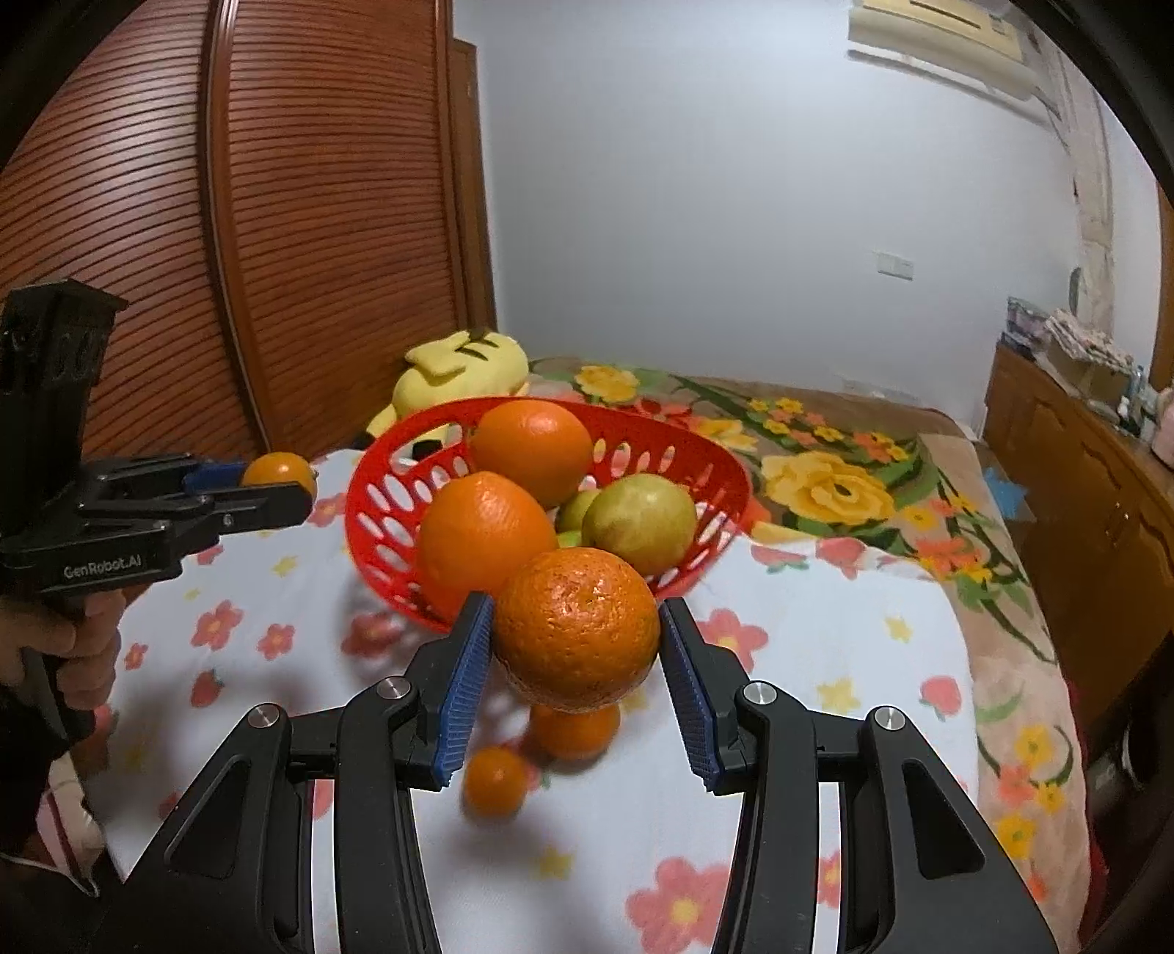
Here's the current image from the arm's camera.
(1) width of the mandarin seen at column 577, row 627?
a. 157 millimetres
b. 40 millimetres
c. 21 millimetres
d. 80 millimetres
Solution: b
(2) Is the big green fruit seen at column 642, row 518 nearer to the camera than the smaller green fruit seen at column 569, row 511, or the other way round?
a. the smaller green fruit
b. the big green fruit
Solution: b
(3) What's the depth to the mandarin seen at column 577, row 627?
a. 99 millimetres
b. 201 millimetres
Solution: a
